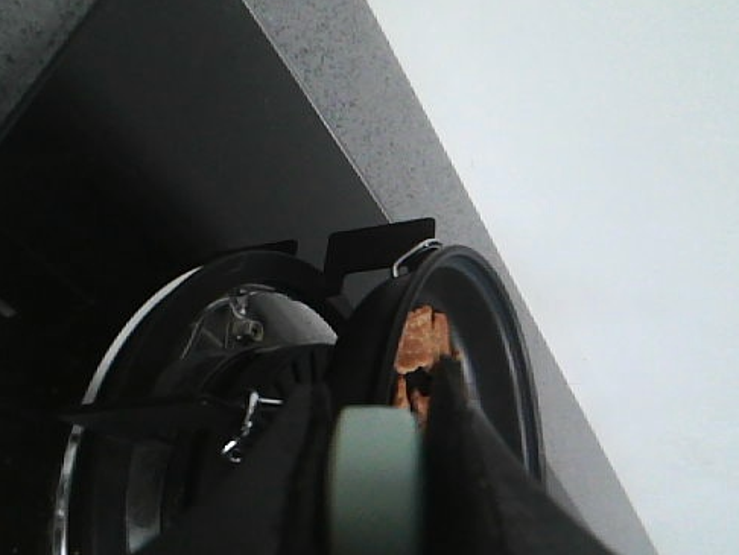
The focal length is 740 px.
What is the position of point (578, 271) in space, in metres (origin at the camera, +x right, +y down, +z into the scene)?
(0.157, -0.005, 0.555)

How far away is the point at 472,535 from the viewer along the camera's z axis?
8.3cm

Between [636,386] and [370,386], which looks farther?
[636,386]

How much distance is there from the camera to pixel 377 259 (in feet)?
0.966

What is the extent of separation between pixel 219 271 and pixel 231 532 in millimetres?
190

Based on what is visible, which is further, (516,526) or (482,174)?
(482,174)

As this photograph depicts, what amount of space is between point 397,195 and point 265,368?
0.664ft

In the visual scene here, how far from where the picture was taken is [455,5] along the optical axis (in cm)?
40.3

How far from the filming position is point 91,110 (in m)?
0.235

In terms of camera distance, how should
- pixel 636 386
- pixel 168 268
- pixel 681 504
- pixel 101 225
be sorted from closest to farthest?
pixel 101 225 → pixel 168 268 → pixel 636 386 → pixel 681 504

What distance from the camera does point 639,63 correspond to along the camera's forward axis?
1.319ft

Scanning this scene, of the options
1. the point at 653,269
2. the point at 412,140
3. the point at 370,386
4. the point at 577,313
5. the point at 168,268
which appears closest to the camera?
the point at 370,386

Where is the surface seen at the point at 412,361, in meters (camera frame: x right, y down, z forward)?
(0.015, 0.029, 0.259)

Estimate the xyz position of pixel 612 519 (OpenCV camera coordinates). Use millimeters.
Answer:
(251, 250, 769)

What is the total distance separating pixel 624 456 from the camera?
77.9 cm

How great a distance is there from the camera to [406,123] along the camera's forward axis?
438 millimetres

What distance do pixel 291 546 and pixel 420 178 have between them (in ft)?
1.251

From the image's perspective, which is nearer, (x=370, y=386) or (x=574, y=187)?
(x=370, y=386)

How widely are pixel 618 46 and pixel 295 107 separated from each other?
0.183 meters

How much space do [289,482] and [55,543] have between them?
14.6 cm

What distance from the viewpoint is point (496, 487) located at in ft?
0.286

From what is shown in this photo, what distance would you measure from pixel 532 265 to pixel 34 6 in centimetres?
41.1

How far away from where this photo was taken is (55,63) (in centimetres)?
22.6
